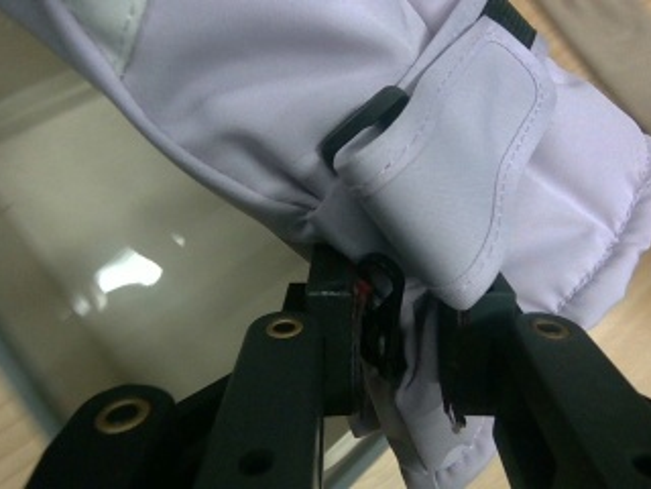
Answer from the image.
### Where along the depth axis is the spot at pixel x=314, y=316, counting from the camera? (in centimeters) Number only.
7.7

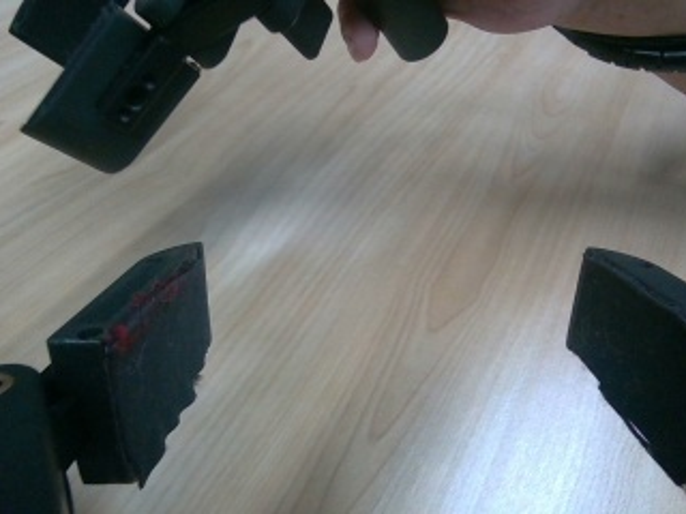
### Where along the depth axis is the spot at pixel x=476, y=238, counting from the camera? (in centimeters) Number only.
26.2

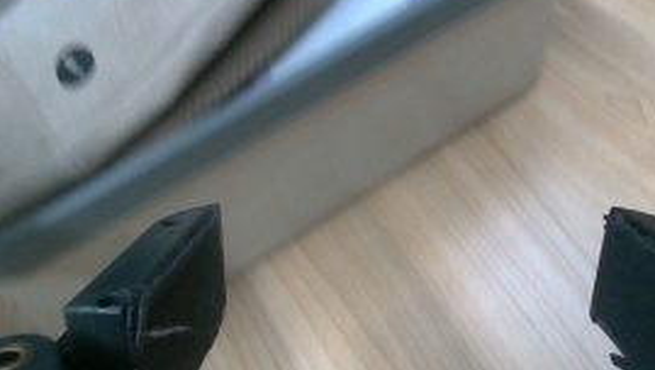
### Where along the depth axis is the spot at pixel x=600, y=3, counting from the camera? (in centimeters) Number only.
27.8

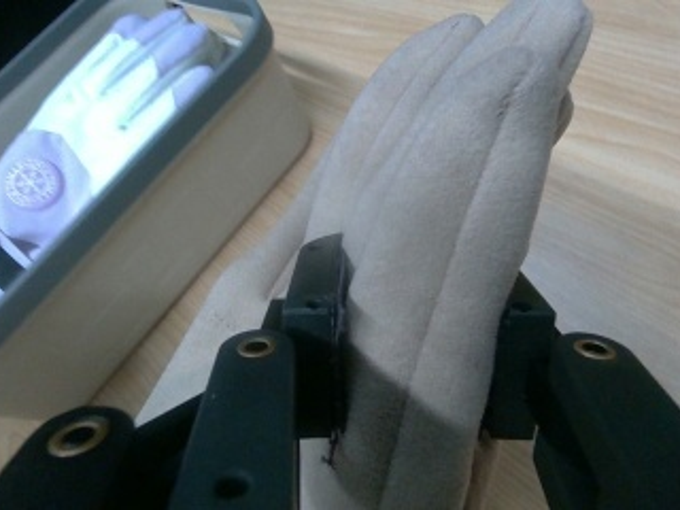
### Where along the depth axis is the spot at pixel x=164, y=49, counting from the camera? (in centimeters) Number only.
27.8

